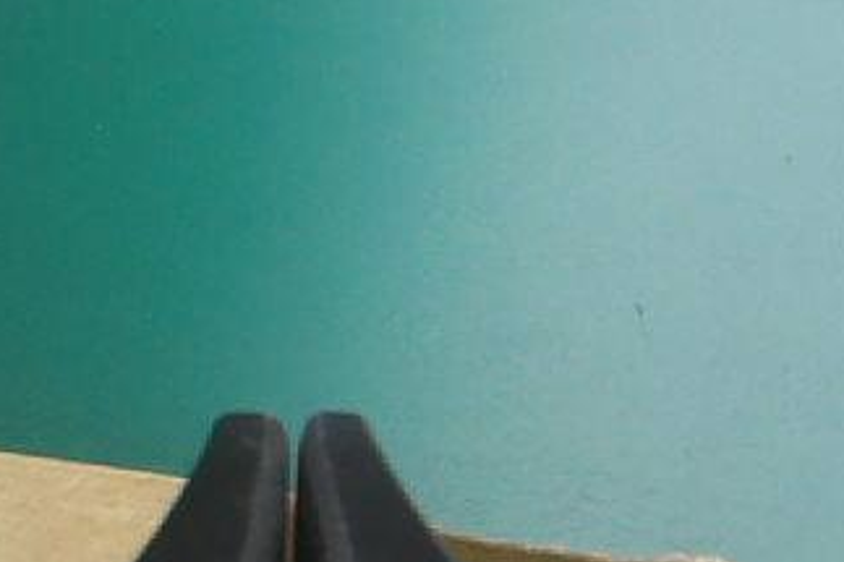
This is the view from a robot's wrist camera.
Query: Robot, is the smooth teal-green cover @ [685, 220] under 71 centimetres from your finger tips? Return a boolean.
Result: True
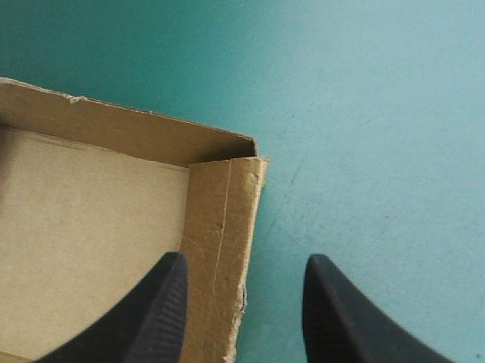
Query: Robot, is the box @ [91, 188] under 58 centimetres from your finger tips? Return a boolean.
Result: True
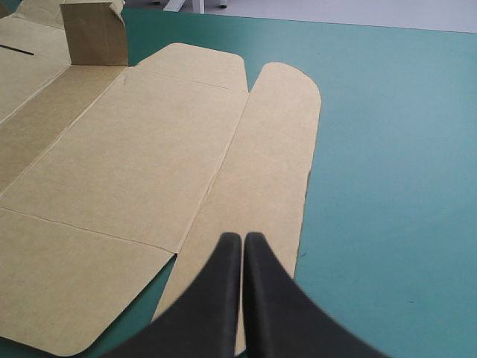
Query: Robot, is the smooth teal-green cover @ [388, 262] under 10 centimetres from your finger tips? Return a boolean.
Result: False
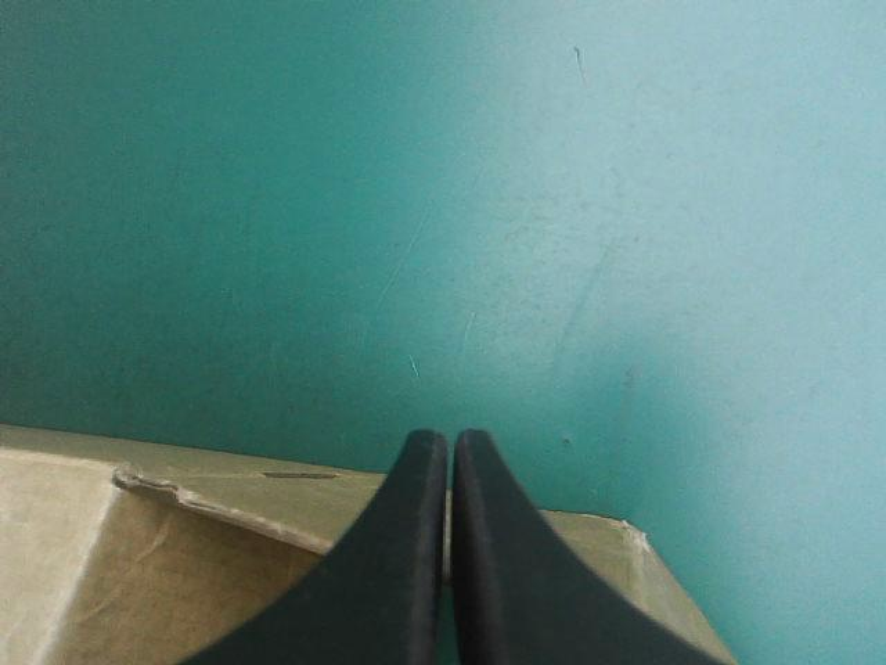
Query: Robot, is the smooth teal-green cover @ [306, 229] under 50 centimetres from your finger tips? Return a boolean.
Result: True
